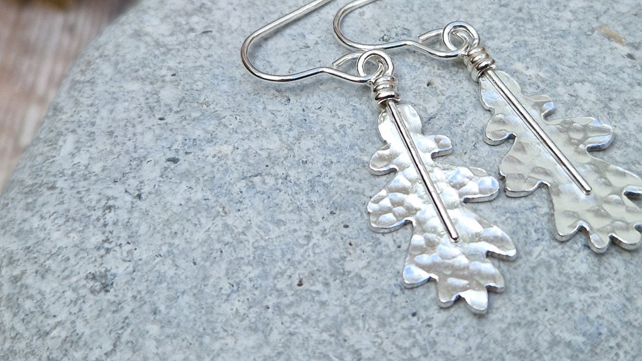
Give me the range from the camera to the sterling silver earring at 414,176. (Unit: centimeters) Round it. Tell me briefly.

It's about 14cm away.

